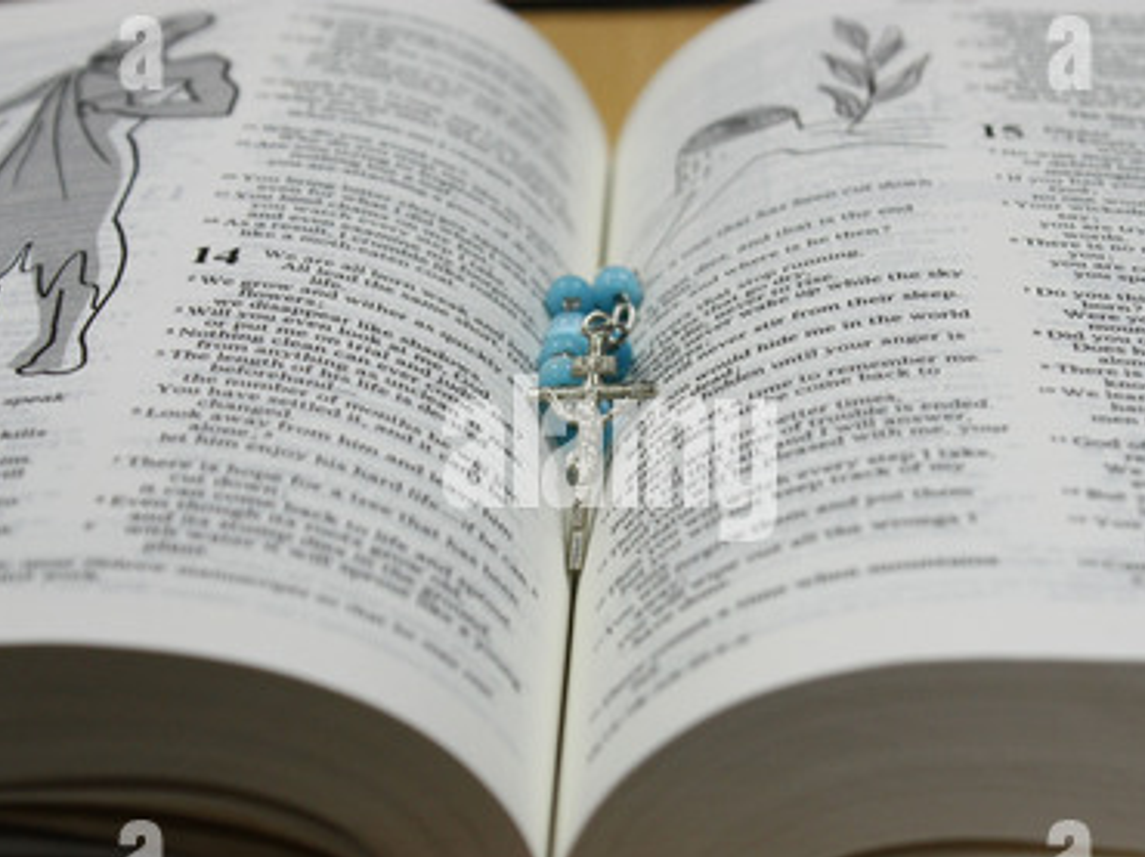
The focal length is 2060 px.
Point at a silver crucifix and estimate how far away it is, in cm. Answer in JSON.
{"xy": [592, 419], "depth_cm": 29.3}
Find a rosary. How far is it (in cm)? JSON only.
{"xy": [589, 378], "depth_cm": 29.6}
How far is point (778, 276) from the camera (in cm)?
29.7
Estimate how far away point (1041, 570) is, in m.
0.254
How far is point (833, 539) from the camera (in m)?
0.260
